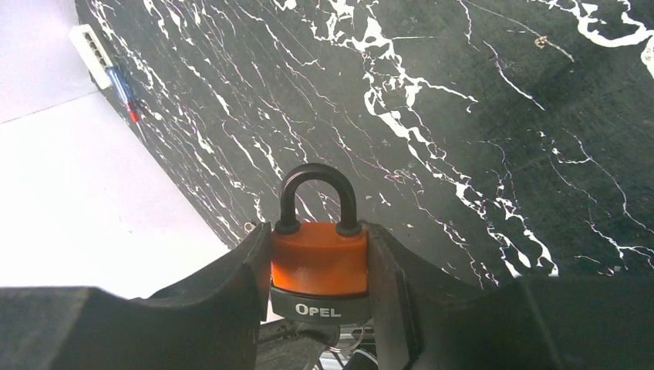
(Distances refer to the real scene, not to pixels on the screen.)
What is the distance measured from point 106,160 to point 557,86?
0.843 m

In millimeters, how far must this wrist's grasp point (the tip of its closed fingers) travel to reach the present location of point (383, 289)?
47

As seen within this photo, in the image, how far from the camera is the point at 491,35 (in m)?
0.193

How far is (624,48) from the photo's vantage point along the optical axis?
6.29 inches

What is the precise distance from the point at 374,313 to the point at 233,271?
66mm

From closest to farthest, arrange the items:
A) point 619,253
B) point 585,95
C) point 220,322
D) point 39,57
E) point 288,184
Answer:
point 220,322 < point 288,184 < point 585,95 < point 619,253 < point 39,57

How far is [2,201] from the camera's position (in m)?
0.639

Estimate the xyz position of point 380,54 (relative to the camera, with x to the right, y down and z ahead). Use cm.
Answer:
(3.9, -9.9, 24.7)

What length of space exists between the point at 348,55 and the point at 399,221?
16.2 centimetres

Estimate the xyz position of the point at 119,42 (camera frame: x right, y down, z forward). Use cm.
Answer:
(-34.0, -23.8, 54.0)

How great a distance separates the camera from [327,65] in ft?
0.935

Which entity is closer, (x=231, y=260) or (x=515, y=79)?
(x=231, y=260)

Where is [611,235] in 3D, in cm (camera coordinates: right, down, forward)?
(17.8, 3.0, 20.7)

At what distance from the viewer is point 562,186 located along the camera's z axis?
0.694ft

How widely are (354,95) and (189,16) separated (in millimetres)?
235

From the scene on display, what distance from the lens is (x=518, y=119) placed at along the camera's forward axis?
208mm

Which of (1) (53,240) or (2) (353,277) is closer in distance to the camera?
(2) (353,277)

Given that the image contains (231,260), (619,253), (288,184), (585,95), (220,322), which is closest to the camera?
(220,322)

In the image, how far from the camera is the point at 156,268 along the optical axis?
71.5 centimetres

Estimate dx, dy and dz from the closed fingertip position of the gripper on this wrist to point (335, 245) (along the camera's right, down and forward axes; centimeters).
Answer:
(0.5, 0.4, -1.3)

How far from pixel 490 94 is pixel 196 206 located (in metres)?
0.652

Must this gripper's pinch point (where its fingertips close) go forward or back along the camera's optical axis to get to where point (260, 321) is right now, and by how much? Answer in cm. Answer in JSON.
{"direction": "back", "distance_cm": 3.9}

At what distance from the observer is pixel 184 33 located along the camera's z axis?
39.9 cm

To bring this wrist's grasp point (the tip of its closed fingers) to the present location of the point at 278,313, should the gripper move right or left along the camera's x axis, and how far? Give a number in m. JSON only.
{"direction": "left", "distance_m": 0.020}

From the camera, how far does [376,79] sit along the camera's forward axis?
260mm

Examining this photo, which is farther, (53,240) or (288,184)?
(53,240)

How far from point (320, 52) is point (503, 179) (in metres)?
0.176
